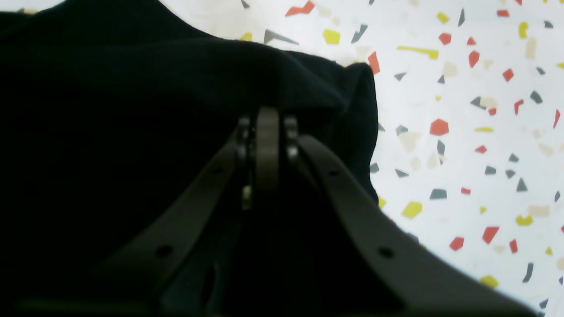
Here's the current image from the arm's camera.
From where the camera stands, is pixel column 562, row 72 or pixel column 147, row 66 closer?

pixel column 147, row 66

i need the depth for pixel column 516, row 146
No need to be exact. Say it as you would aloud.

one hundred ninety-six millimetres

Can you tell how far pixel column 241, row 27 is from the camera? No need to be exact. Say it as you would aloud.

one hundred seventy-nine millimetres

What's the distance to pixel column 540, row 244 from the camera position? No need to be exact. Say it as you would aloud.

one hundred ninety-seven millimetres

What distance is pixel column 289, row 11 from the camera at? No need to be exact. Say it as you would aloud.

one hundred eighty-two millimetres

what's the real distance pixel column 562, row 72 to pixel column 516, row 146
No need to be exact. Say it as you would aloud.

sixty-six millimetres

please estimate depth for pixel column 418, row 169
No need to be exact. Say it as you would aloud.

one hundred ninety millimetres

